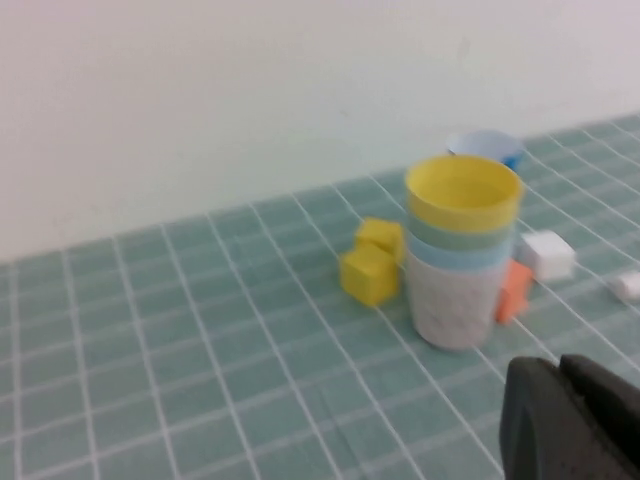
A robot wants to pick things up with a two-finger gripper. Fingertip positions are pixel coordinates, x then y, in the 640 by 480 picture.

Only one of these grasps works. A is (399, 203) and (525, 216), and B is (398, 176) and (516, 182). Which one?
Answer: A

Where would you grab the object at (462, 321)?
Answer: [[395, 210], [526, 222]]

